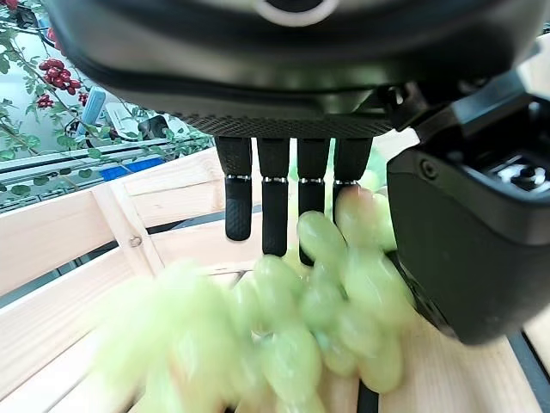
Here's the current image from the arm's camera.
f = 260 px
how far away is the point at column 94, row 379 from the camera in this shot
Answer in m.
0.196 metres.
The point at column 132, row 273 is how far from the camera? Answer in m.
0.362 metres.
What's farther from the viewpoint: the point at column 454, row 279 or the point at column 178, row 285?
The point at column 178, row 285.
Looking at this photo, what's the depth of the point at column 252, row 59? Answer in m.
0.050 metres.
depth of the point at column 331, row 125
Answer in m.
0.077 metres.
